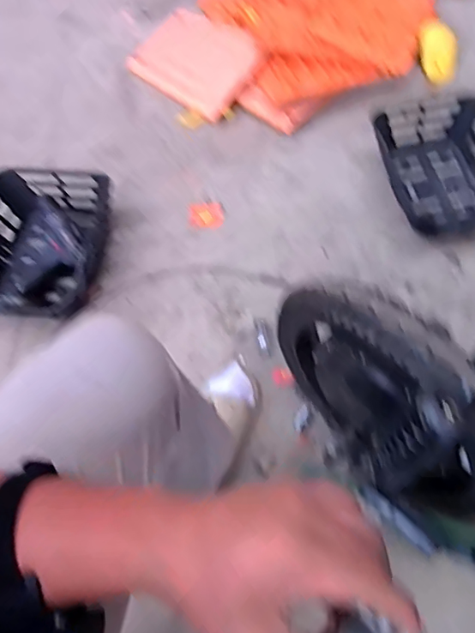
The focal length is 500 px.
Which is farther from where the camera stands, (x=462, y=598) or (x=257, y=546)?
(x=462, y=598)

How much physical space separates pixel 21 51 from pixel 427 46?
102.1 centimetres

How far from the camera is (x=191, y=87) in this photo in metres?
1.228

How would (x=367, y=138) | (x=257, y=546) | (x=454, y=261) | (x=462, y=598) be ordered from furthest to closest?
(x=367, y=138)
(x=454, y=261)
(x=462, y=598)
(x=257, y=546)

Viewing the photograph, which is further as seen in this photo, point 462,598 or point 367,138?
point 367,138

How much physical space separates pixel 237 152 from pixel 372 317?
0.696m

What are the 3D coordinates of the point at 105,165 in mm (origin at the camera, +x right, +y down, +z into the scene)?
(-293, -338, 1126)

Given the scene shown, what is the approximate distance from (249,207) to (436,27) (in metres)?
0.691

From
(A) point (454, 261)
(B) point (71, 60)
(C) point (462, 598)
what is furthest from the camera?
(B) point (71, 60)

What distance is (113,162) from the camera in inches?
44.30

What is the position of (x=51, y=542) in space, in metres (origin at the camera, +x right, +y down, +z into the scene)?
(-0.103, 0.125, 0.299)

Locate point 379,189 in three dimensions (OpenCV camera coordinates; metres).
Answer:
(0.310, -0.277, 1.057)

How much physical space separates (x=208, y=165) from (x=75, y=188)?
0.281 metres

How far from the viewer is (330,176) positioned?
1.085 m

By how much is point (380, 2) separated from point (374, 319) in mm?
999

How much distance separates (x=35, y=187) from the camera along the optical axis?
1.043m

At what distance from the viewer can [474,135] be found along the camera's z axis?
1030 mm

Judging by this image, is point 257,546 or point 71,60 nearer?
point 257,546

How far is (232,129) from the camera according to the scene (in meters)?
1.130

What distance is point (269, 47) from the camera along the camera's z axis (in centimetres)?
113.1

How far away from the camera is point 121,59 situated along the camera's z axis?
1.256m

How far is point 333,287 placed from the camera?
0.591m

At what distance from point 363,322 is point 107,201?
0.647 meters
